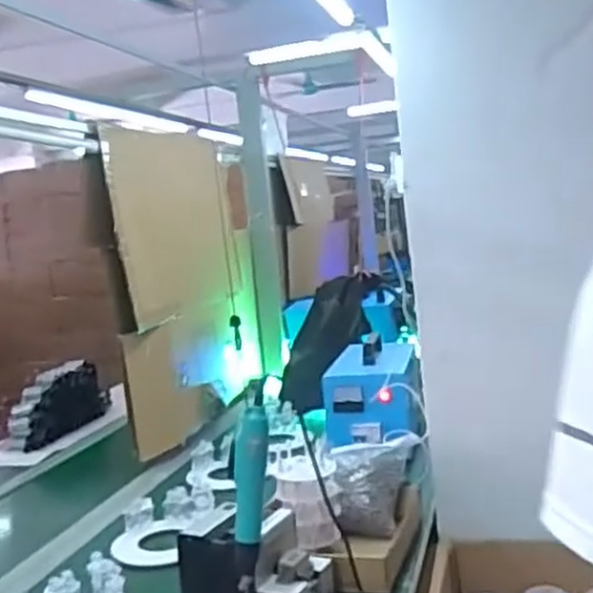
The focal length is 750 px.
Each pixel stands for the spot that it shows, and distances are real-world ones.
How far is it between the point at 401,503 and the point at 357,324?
1234 mm

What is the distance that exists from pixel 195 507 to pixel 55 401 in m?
1.062

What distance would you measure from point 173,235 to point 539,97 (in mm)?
1024

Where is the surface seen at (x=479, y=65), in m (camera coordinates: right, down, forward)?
(0.359, -0.452, 1.444)

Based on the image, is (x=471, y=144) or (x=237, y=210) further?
(x=237, y=210)

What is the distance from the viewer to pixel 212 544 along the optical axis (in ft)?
3.575

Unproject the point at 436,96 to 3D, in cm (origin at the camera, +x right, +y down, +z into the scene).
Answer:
(27.8, -39.5, 146.3)

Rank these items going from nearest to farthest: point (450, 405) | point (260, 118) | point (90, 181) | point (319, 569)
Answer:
point (319, 569) < point (450, 405) < point (90, 181) < point (260, 118)

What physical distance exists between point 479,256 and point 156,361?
887 millimetres

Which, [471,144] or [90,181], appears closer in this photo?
[471,144]

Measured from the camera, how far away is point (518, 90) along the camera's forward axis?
144.7cm

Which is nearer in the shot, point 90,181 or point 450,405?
point 450,405

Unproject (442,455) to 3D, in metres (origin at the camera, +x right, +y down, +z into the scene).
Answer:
(0.291, 0.317, 1.514)

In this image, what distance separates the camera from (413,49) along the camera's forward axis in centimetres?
144.4

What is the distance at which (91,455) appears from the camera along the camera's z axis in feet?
7.872

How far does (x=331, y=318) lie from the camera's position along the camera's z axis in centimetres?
267.4

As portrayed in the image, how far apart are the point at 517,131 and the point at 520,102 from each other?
0.056m

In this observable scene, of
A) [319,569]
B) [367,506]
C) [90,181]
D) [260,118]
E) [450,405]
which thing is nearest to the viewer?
[319,569]

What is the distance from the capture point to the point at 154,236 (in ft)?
6.331

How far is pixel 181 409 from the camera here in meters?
2.070

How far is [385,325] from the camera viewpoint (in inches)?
103.33

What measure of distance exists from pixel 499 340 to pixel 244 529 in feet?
2.441

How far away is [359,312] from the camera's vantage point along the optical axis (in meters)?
2.676
